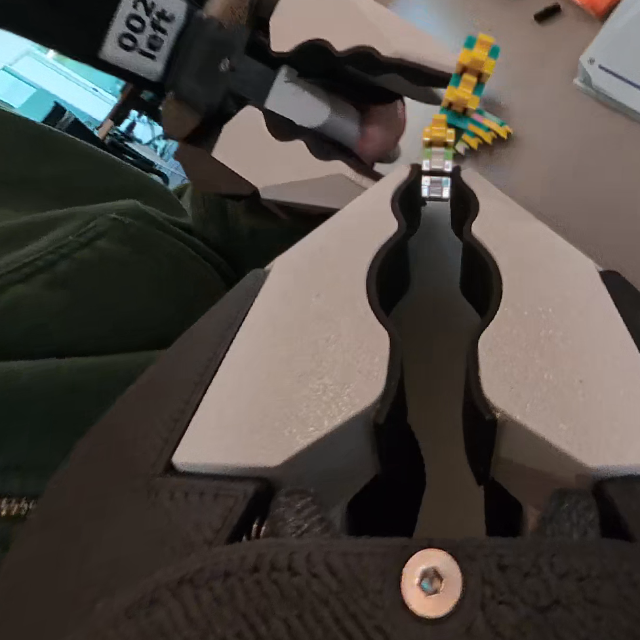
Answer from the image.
From where the picture was taken, the spot at (42, 269) is about 25 centimeters away.
From the viewpoint of this photo, the spot at (413, 220) is 12 centimeters away.
The range from the camera to the spot at (450, 414) is 21 centimeters.
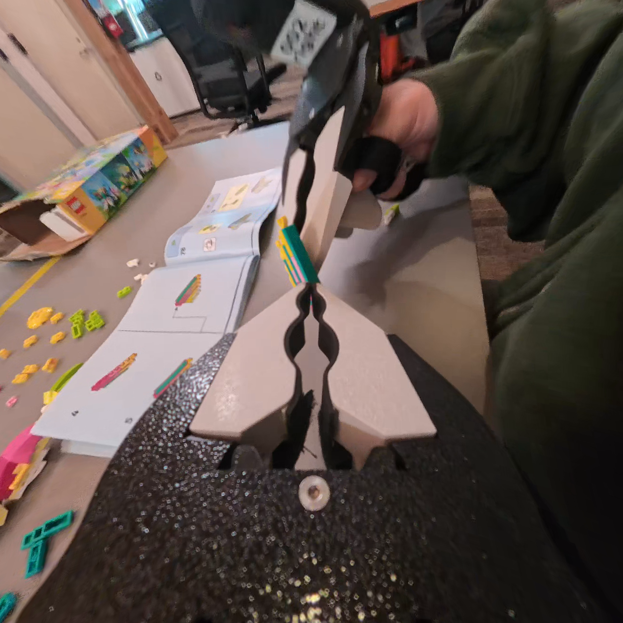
From where the picture was taken, the spot at (423, 138) is about 19 centimeters away.
From the viewpoint of this photo, the spot at (612, 443) is 9 centimeters away.
The range from the camera to the spot at (548, 394) is 10 centimeters.
